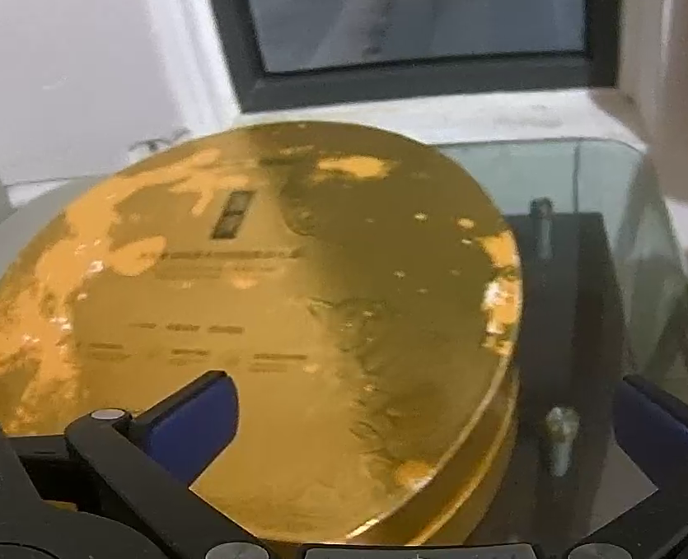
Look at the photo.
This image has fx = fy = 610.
Depth estimate for the point at (532, 321), please. A rough figure will do. 46 centimeters
Is the point at (207, 449) nearer the camera than the point at (179, 277), or is it the reverse? The point at (207, 449)
hey which is further back, the point at (62, 416) or the point at (410, 8) The point at (410, 8)
How distant is the point at (62, 416) from the point at (179, 277)? A rough figure will do. 11 centimeters
Is it more than 30 centimeters from the camera to the point at (32, 217)? Yes
